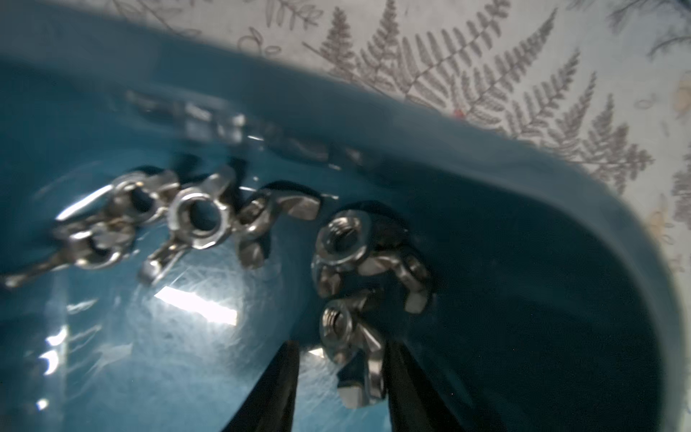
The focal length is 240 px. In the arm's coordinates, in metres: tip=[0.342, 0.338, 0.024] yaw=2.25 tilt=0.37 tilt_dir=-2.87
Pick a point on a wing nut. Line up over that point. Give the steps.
Wing nut: pixel (375, 364)
Where the gripper would land: (343, 354)
Error right in the image: about 0.010 m
Error up in the image: about 0.002 m
Image right, in the arm's axes = (cos(yaw), sin(yaw)) = (cos(2.25), sin(2.25)) = (-0.628, 0.778)
Image up, in the arm's axes = (-sin(yaw), cos(yaw)) = (-0.778, -0.628)
Move = error right * image right + error up * image up = 0.010 * (-0.628, 0.778) + 0.002 * (-0.778, -0.628) = (-0.008, 0.007) m
New position = tip + move = (0.342, 0.338) + (-0.008, 0.007) = (0.334, 0.345) m
Length of the move = sqrt((-0.008)^2 + 0.007^2) = 0.011 m
Already lined up (within 0.02 m)? 0.011 < 0.02, so yes
